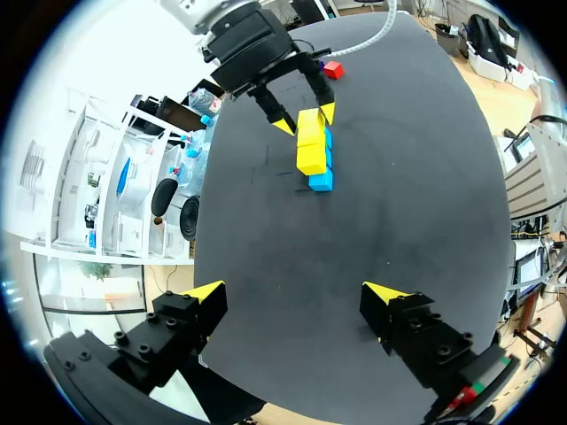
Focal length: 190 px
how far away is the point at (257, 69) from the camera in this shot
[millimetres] around 127 mm
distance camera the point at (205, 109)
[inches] around 63.9 in
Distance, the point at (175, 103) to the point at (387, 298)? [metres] around 2.072 m
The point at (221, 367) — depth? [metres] around 0.350 m
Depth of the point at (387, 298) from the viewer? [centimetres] around 7.4 cm
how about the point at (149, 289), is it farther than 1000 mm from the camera yes
